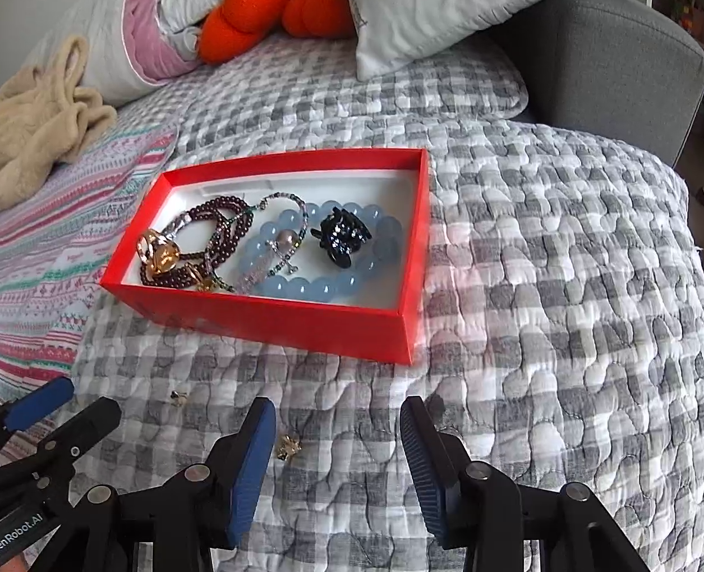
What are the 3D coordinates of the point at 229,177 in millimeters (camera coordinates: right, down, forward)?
(-78, -72, 206)

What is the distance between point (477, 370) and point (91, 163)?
0.709 m

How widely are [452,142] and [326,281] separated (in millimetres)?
176

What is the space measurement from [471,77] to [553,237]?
251 mm

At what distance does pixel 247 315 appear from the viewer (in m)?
0.153

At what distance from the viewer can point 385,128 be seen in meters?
0.279

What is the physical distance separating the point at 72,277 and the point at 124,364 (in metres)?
0.261

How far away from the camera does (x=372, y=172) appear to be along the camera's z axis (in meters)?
0.179

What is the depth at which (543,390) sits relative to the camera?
0.144 metres

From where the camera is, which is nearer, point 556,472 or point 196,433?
point 556,472

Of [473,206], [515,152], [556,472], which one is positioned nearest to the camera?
[556,472]

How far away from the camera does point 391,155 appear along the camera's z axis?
16.8 cm

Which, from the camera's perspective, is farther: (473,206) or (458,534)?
(473,206)

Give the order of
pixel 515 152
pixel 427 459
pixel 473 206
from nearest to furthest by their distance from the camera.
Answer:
pixel 427 459 < pixel 473 206 < pixel 515 152

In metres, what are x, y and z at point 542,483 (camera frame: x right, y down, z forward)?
(0.089, 0.087, 0.120)

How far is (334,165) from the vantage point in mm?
183

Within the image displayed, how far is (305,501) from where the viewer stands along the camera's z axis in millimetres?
139

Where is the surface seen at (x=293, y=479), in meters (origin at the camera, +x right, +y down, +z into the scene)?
(-0.028, 0.092, 0.145)

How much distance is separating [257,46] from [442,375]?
723 millimetres

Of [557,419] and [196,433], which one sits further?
[196,433]

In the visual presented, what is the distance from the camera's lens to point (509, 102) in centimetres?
29.9

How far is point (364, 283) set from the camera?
0.148 meters

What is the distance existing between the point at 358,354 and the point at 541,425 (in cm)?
9.8
